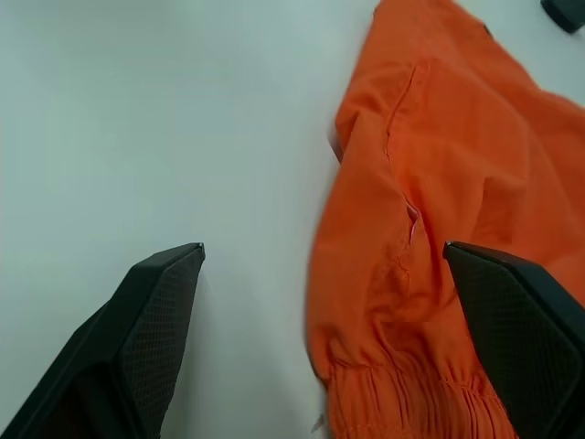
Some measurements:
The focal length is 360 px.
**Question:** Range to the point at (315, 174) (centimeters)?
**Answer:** Around 16.6 centimeters.

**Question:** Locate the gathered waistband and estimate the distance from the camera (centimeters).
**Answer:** (411, 402), 10.6 centimeters

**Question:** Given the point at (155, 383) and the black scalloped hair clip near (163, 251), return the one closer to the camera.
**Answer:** I can't tell, because I don't see any black scalloped hair clip.

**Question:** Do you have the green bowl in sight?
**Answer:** no

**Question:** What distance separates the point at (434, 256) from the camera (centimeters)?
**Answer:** Roughly 13.6 centimeters from the viewpoint.

